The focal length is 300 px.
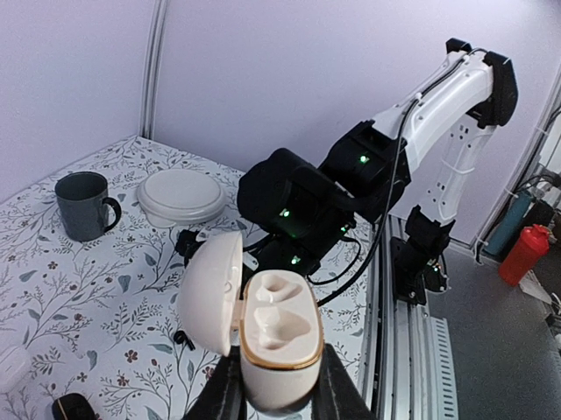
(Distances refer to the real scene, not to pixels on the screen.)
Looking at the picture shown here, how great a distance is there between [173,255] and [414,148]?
15.08 inches

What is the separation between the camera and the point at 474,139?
368 millimetres

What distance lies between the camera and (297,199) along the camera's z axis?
24.8 centimetres

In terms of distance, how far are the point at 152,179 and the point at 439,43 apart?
69.2 cm

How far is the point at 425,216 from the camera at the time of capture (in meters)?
0.483

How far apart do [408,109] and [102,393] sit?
45.8 centimetres

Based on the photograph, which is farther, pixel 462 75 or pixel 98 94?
pixel 98 94

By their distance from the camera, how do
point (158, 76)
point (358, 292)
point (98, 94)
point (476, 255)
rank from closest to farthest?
point (358, 292)
point (98, 94)
point (476, 255)
point (158, 76)

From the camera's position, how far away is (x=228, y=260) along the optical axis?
0.276 ft

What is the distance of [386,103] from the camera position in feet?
2.084

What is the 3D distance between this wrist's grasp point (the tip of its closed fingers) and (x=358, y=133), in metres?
0.259

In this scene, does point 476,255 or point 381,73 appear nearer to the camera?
point 381,73

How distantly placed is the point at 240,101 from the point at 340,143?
499 millimetres

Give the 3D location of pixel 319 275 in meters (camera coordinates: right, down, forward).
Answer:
(0.072, 0.120, 0.509)

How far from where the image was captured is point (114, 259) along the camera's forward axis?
0.414m

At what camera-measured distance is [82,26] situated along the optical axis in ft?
1.522

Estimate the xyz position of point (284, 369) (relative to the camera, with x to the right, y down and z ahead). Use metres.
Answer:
(0.002, 0.039, 0.064)

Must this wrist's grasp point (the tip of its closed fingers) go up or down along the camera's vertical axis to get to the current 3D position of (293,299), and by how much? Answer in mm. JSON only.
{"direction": "up", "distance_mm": 24}

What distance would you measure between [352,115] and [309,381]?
0.679 m

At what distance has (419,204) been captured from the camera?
492mm

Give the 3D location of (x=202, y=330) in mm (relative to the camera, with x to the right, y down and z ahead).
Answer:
(-19, 32, 70)

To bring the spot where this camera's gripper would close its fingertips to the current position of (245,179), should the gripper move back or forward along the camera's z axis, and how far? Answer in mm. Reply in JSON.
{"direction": "forward", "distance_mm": 180}

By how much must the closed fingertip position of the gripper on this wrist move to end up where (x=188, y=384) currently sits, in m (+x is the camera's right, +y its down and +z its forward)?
(-0.103, 0.154, 0.198)

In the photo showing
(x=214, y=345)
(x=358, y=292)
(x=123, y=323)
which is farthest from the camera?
(x=358, y=292)

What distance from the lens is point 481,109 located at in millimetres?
336

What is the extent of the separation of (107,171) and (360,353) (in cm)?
63.4
